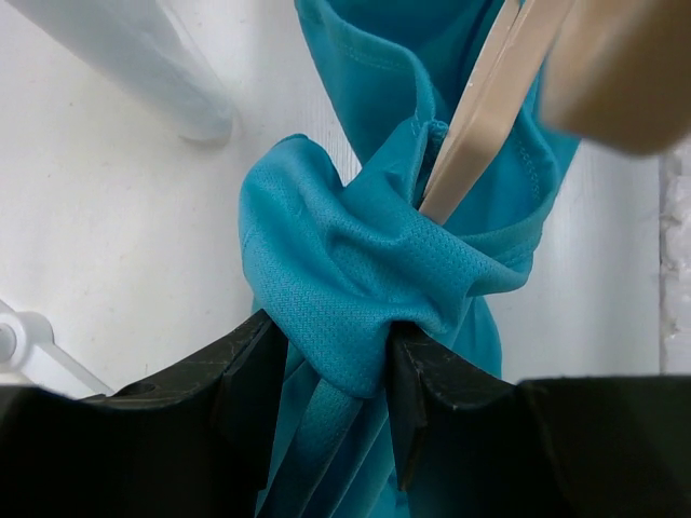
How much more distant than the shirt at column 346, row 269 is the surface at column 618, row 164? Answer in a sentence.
It's 20 centimetres deeper.
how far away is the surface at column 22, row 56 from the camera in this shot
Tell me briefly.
Depth: 45 centimetres.
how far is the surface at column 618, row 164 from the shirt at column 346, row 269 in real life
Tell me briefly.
Around 30 centimetres, point to point.
